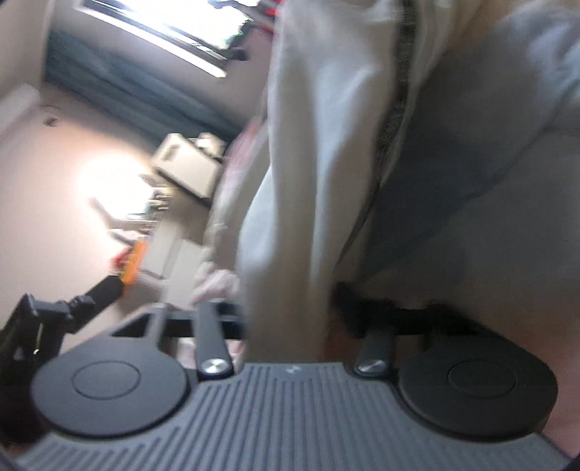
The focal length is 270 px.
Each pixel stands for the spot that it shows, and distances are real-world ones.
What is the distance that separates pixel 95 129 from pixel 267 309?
8.100ft

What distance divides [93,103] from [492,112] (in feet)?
8.32

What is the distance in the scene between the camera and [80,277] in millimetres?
1269

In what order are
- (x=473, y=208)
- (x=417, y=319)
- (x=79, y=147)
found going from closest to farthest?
1. (x=417, y=319)
2. (x=473, y=208)
3. (x=79, y=147)

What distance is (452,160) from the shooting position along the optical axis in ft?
0.45

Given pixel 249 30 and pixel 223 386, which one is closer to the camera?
pixel 223 386

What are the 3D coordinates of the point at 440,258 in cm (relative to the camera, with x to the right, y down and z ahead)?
(7.8, 1.6, 12.8)

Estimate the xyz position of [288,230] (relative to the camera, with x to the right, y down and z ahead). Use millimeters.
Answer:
(-2, 1, 97)

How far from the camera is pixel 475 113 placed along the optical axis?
132 mm

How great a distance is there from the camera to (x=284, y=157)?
9.8cm

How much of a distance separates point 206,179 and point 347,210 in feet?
4.97

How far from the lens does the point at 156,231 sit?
1.26 m

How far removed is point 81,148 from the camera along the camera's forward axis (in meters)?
1.56

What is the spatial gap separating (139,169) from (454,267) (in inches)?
88.04

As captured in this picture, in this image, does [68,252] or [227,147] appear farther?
[227,147]

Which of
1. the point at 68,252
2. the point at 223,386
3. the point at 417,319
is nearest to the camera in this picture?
the point at 223,386

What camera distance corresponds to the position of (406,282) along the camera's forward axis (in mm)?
141

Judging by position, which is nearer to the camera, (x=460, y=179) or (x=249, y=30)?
(x=460, y=179)

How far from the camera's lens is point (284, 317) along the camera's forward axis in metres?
0.10

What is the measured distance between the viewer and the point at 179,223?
1.36m

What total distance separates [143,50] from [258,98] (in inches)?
38.01

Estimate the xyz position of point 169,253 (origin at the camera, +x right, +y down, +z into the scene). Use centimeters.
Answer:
(-62.5, 12.7, 125.0)

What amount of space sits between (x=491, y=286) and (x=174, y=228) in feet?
4.68
